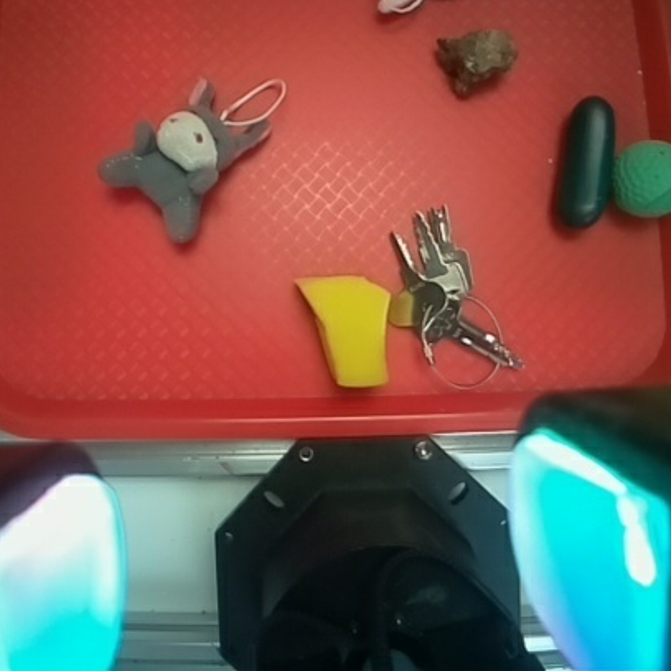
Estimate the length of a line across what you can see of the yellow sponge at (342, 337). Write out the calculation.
Actual size ≈ 5.5 cm
Edge pixels: (342, 276), (342, 386)
Size in pixels = 386 − 276 = 110 px
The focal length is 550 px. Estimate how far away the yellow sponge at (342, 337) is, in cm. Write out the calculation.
Depth = focal length × actual size / size in pixels = 550 × 5.5 / 110 = 27.5 cm
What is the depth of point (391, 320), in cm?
28.6
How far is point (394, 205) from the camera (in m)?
0.296
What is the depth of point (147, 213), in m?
0.293
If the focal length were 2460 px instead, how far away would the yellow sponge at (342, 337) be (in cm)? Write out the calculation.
Depth = focal length × actual size / size in pixels = 2460 × 5.5 / 110 = 123.0 cm
